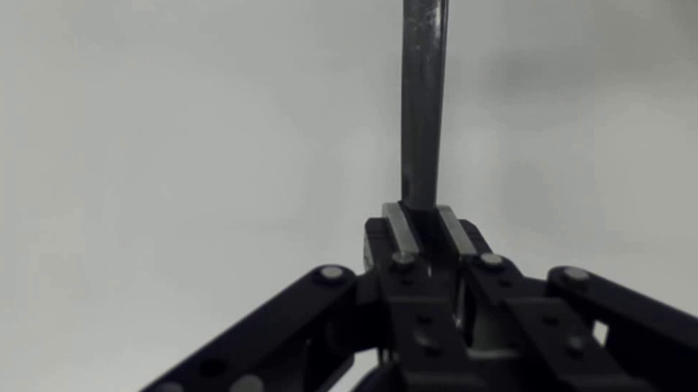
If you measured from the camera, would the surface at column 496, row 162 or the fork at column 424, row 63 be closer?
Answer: the fork at column 424, row 63
